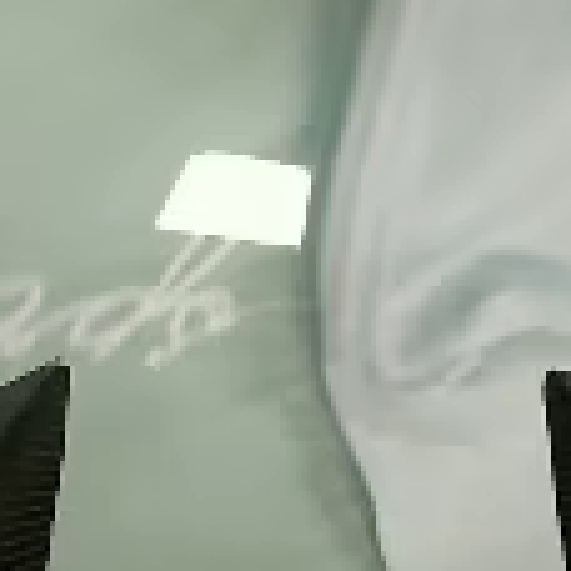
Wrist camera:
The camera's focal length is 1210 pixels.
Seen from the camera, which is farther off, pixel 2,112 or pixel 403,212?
Pixel 403,212
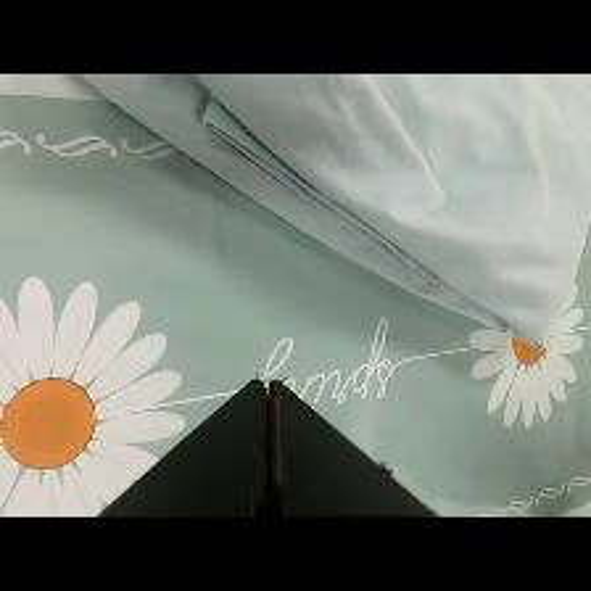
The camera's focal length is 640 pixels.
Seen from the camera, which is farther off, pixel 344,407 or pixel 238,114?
Pixel 344,407
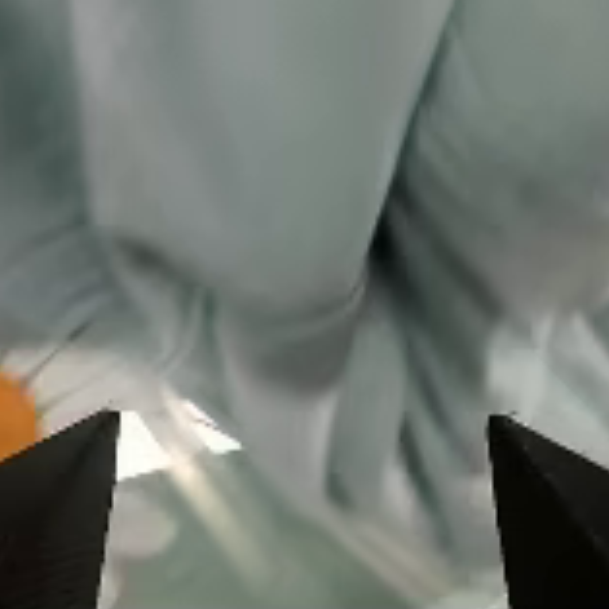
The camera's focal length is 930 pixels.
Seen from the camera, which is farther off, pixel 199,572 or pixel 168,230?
Pixel 199,572
